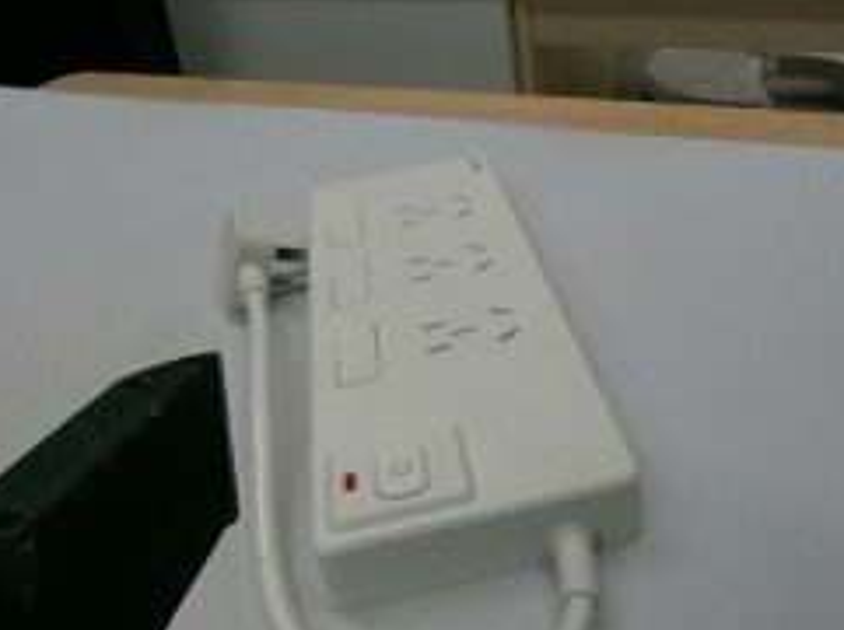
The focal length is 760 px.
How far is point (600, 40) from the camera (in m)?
1.51
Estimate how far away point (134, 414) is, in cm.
7.8
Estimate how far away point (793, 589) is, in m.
0.19
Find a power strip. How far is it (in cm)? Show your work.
Position in the image: (450, 362)
Endpoints: (315, 402), (577, 342)
Apparent size = sqrt((577 - 315)^2 + (402 - 342)^2) = 269 px
Real size ≈ 8.4 cm
Distance from the camera = focal length * real size / apparent size = 760 * 8.4 / 269 = 23.7 cm
